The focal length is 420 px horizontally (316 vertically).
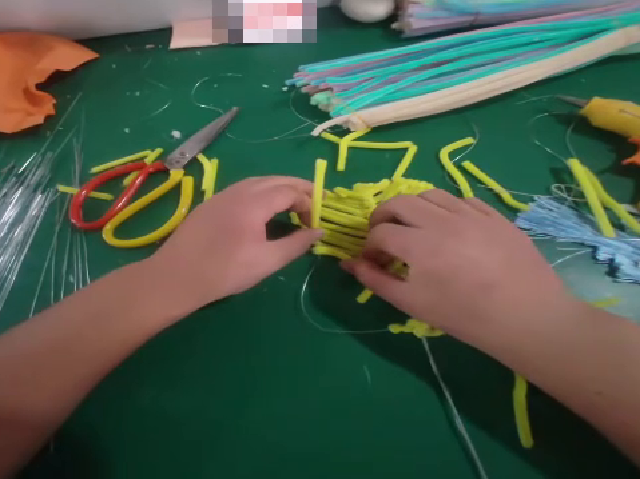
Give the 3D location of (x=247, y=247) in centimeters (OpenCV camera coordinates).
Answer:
(-4.5, 0.7, 25.1)

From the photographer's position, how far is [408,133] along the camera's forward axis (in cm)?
36.2

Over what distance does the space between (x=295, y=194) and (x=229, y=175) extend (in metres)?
0.11

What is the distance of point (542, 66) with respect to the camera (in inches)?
14.10

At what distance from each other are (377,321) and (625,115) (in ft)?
0.91

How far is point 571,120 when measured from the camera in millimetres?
369

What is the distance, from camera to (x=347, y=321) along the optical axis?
0.29 metres

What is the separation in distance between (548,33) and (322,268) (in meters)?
0.32

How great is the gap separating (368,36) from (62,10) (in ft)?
1.16

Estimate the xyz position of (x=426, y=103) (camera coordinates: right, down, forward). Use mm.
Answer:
(83, -145, 340)

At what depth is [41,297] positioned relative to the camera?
305 millimetres

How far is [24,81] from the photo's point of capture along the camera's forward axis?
1.265ft

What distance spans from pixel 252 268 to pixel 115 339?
0.319 feet

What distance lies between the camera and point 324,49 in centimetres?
42.0

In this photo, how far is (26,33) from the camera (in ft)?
1.32

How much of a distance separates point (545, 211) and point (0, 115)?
492 mm

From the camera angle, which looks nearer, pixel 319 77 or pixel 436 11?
pixel 319 77

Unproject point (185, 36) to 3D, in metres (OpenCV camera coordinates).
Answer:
(-0.150, -0.301, 0.421)

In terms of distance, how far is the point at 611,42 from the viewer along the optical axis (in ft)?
1.20
